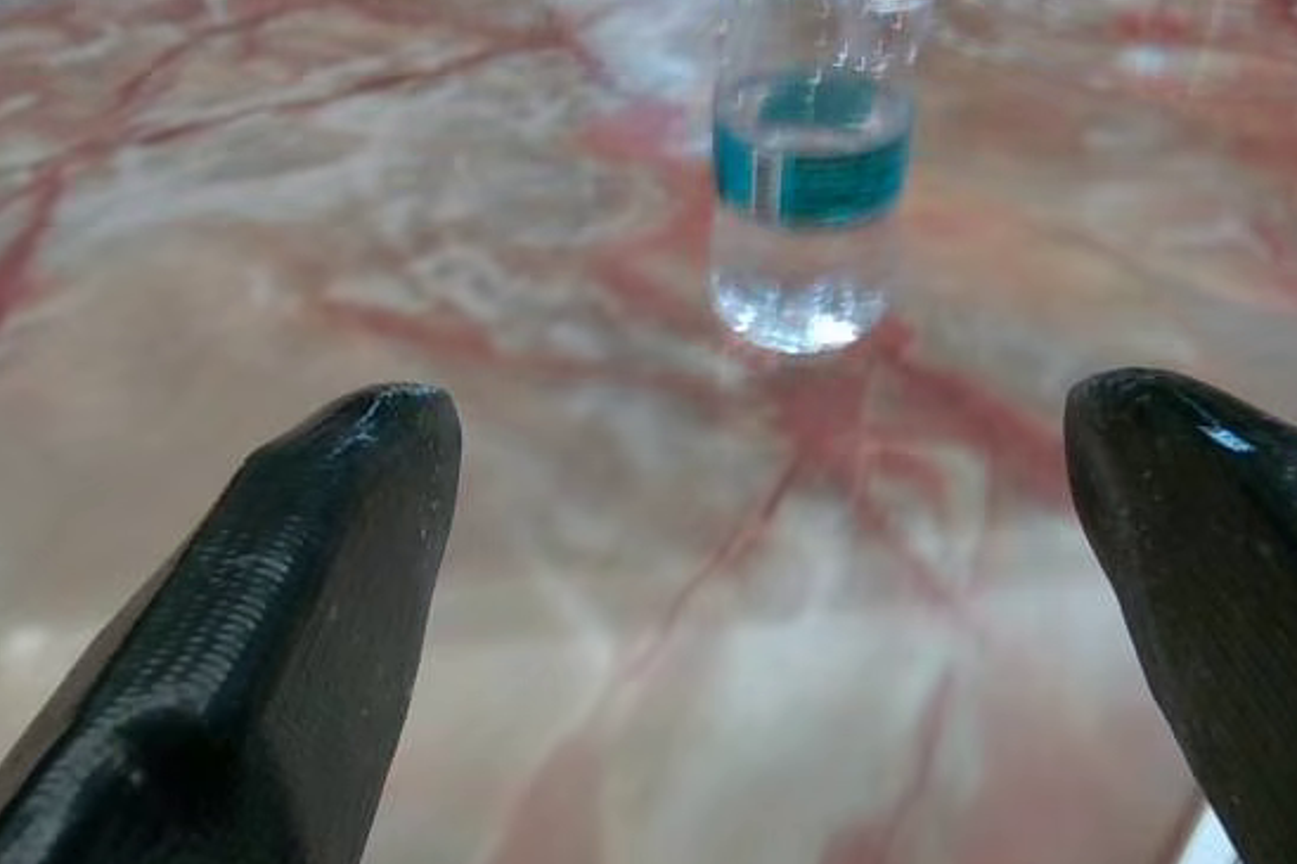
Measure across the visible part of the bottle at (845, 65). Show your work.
Physical size ≈ 4.6 cm
Edges: (725, 50), (911, 74)
Size in pixels = sqrt((911 - 725)^2 + (74 - 50)^2) = 188 px
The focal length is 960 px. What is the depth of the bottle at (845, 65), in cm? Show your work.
Depth = focal length * physical size / size in pixels = 960 * 4.6 / 188 = 23.5 cm
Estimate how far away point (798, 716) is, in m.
0.179
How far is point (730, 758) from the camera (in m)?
0.173
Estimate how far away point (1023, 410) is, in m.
0.247
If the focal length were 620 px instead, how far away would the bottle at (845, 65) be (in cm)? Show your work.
Depth = focal length * physical size / size in pixels = 620 * 4.6 / 188 = 15.2 cm
